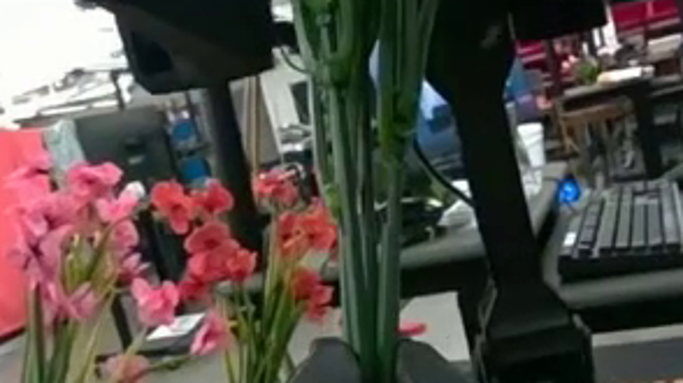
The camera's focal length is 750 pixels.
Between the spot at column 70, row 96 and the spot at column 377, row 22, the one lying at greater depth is the spot at column 70, row 96.
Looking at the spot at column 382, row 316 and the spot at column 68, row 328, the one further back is the spot at column 68, row 328.
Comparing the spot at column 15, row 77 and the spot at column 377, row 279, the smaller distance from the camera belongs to the spot at column 377, row 279.
